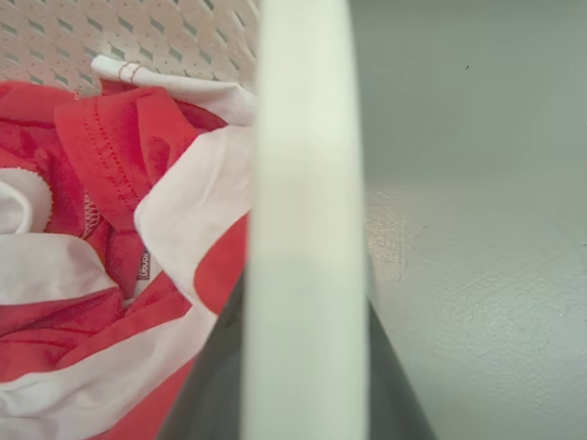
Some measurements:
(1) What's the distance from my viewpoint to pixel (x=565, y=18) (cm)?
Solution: Approx. 18.9 cm.
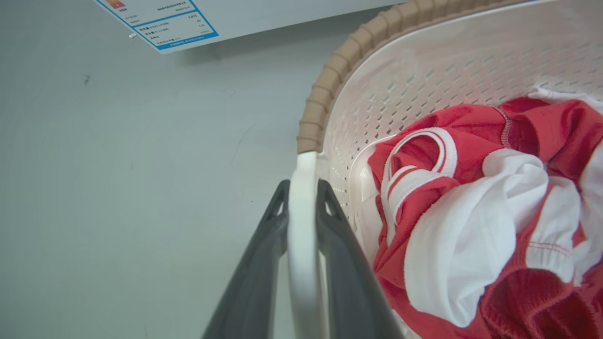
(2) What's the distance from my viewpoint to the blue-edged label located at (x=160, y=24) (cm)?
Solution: Approx. 20.3 cm.
